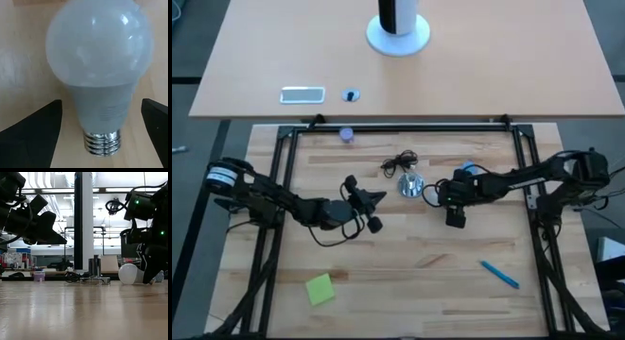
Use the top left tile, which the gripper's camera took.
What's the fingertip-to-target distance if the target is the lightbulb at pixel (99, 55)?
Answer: 4.0 centimeters
